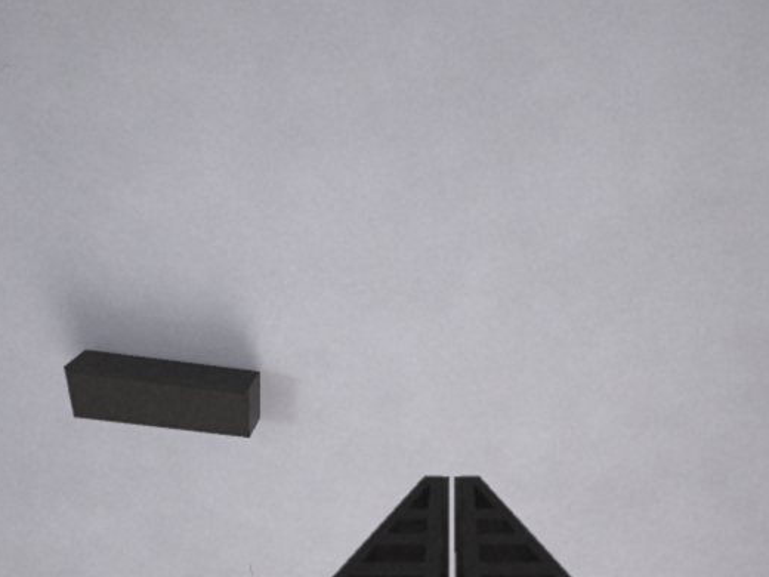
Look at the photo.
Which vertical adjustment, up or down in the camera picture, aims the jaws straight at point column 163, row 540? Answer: down
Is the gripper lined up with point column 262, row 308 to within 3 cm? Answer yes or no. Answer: no
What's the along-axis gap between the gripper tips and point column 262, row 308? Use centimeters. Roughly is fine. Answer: 11
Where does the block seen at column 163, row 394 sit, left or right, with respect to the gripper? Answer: left
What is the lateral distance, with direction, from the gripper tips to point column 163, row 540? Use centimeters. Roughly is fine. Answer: left: 14
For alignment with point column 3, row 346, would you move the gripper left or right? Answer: left
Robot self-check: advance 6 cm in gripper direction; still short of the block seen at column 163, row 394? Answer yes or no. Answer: yes
